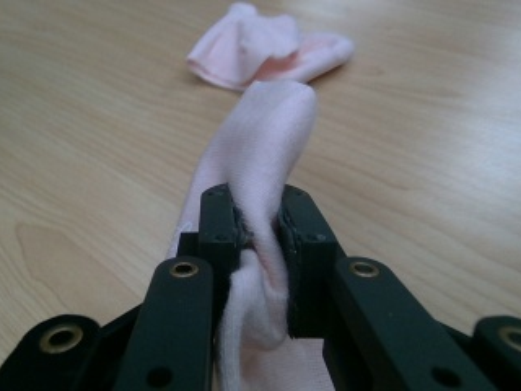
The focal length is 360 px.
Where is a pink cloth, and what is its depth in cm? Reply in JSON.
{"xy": [254, 48], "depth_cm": 21.7}
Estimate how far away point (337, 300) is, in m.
0.069
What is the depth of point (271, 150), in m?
0.100
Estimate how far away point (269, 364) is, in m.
0.100
